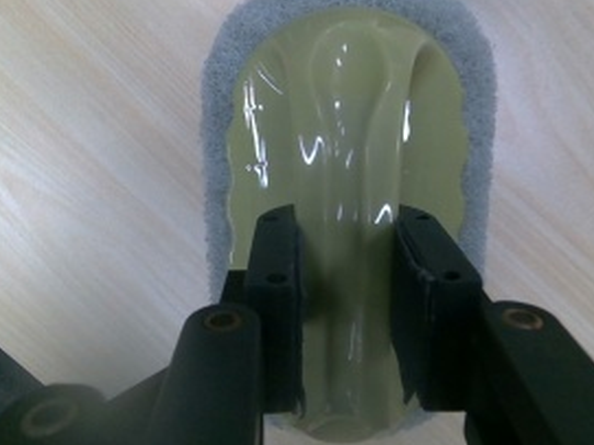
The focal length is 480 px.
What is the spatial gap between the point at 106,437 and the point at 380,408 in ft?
0.22

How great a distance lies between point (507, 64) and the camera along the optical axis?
19.0 centimetres

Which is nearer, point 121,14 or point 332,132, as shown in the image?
point 332,132

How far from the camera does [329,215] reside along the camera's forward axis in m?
0.10

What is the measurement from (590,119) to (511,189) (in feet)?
0.14

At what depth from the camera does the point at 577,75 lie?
18.9 centimetres

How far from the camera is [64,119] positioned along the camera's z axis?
0.677ft

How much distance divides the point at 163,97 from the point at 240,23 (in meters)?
0.09

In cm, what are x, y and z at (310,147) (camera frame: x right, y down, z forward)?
(0.3, -1.5, 9.8)

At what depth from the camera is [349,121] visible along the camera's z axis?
0.10 m

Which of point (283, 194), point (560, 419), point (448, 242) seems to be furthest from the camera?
point (283, 194)

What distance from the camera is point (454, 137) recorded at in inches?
4.56

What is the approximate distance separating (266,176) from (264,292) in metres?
0.05

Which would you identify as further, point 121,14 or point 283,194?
point 121,14

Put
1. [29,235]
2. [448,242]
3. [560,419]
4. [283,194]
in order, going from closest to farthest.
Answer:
[560,419]
[448,242]
[283,194]
[29,235]

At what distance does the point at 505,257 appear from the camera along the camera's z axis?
0.21 meters

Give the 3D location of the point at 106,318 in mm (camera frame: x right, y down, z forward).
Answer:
(-91, 46, 228)

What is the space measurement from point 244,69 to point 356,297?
0.06 m

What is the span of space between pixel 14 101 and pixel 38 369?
0.13m

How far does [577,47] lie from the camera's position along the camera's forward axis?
0.611 ft

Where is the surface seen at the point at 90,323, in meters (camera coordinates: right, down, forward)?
(-0.099, 0.048, 0.229)

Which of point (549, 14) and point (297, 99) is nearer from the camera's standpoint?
point (297, 99)

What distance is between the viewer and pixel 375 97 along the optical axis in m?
0.10
